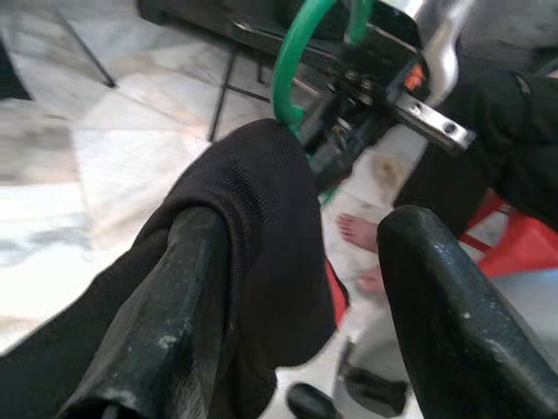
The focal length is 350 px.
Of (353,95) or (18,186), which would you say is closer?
(353,95)

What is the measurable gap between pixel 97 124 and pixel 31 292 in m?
0.55

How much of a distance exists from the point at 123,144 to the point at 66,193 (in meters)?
0.22

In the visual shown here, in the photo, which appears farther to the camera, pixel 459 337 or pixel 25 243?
pixel 25 243

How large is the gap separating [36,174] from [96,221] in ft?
0.77

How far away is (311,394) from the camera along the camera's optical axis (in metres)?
0.72

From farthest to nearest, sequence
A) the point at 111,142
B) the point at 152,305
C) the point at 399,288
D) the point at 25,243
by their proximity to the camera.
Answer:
the point at 111,142 > the point at 25,243 > the point at 399,288 > the point at 152,305

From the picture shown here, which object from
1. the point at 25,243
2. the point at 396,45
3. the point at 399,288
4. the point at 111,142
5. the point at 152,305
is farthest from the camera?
the point at 111,142

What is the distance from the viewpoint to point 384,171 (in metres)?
1.17

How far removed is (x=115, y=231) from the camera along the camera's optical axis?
872 mm

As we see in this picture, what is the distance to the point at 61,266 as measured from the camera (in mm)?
802

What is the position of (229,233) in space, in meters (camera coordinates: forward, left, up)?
(0.092, 0.013, -0.006)

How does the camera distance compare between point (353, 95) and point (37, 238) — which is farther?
point (37, 238)

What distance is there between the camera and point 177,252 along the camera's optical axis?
7.0 cm

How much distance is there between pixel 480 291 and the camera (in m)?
0.06

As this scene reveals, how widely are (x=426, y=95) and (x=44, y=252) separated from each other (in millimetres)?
895

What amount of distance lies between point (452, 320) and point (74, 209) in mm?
996

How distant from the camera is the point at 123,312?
0.06 metres

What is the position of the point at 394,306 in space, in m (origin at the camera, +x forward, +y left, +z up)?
(0.092, -0.030, -0.025)

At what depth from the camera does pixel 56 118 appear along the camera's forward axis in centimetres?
105.8

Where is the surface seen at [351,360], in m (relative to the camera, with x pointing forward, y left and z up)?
(0.362, -0.075, -0.154)

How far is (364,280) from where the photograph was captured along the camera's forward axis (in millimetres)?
903

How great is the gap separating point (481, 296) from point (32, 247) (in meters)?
0.98
